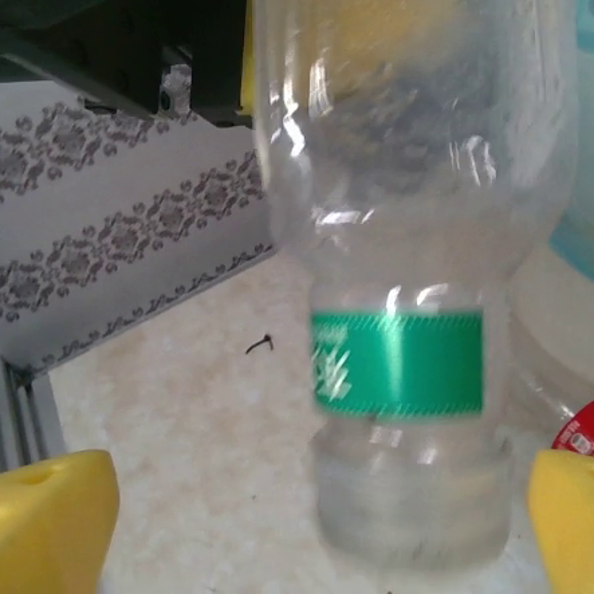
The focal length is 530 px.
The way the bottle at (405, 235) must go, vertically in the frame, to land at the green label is down.
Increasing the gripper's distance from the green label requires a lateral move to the left.
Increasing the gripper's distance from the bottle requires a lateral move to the left.
